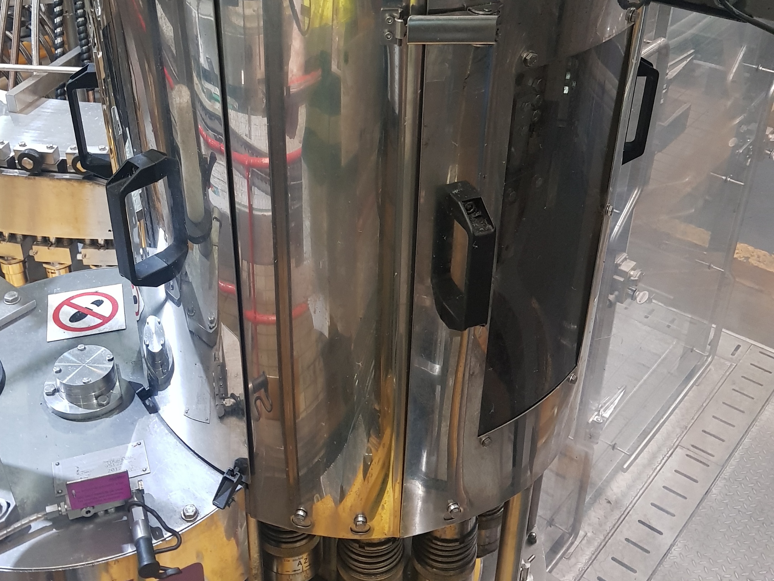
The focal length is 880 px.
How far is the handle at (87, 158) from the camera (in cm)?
99.9
